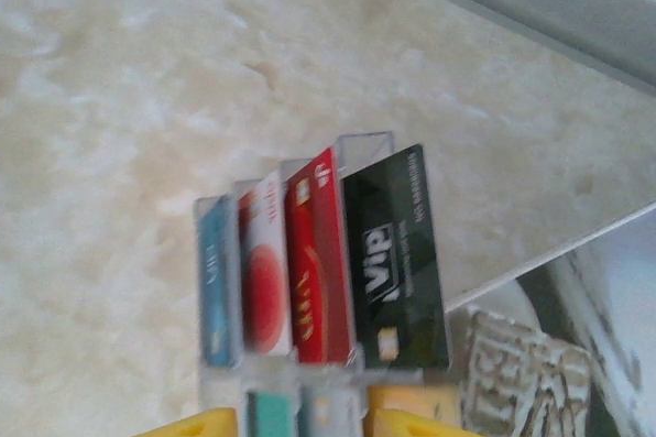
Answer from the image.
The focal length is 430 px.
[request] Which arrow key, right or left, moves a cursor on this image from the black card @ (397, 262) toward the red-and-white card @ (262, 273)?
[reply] left
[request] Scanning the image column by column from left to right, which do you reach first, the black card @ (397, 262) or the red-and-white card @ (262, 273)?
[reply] the red-and-white card
